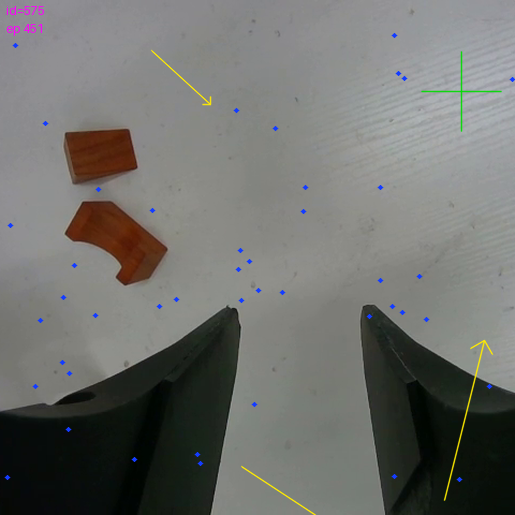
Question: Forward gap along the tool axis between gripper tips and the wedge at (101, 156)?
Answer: 16.7 cm

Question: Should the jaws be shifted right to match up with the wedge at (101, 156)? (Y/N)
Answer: N

